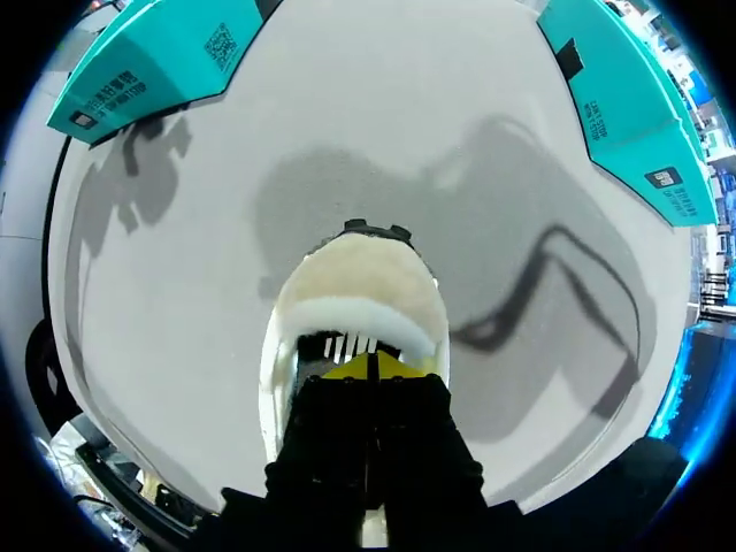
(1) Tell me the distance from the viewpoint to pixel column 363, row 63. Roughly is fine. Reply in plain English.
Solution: 17 centimetres from the camera.
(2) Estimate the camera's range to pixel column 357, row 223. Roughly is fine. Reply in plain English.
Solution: 16 centimetres from the camera.
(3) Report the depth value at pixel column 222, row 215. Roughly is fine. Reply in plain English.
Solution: Around 17 centimetres.
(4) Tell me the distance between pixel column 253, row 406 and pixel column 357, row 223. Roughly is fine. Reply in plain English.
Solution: 18 centimetres
